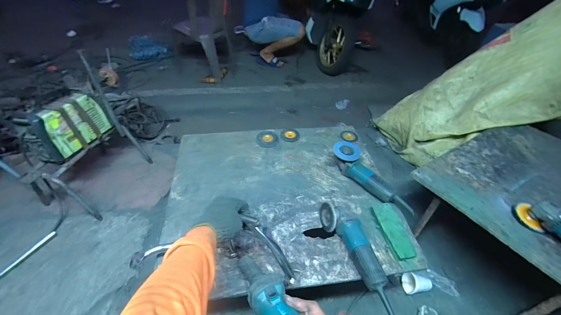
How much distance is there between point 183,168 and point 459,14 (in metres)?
2.623

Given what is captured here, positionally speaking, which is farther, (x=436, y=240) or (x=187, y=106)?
(x=187, y=106)

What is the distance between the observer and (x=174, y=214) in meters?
0.792

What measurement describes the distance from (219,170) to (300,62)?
74.62 inches

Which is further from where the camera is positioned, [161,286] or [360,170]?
[360,170]

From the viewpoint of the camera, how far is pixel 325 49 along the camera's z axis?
2.319 metres

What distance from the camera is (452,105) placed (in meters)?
1.265

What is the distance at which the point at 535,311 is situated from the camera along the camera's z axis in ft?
2.427

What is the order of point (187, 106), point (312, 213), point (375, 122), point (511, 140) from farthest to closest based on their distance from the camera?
point (187, 106), point (375, 122), point (511, 140), point (312, 213)

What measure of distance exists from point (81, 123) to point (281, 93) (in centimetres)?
145.1

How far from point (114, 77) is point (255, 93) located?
118.4 cm

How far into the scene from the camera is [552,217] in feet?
2.281

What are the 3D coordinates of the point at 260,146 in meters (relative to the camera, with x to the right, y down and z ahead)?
(-0.080, -0.044, 1.033)

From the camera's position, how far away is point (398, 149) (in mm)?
1511

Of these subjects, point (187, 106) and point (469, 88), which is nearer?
point (469, 88)

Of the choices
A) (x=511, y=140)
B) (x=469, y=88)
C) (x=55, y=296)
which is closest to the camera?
(x=55, y=296)

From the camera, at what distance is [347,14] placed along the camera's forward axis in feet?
6.894

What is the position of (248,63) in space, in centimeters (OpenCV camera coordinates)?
(-31.1, -92.5, 247.4)

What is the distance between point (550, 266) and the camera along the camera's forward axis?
0.662 meters

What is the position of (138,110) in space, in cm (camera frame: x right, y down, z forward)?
(-93.3, -30.8, 166.1)

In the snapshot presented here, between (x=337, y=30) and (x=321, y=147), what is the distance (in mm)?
1599

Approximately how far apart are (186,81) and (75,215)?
5.056 feet

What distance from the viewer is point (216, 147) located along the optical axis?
1029mm
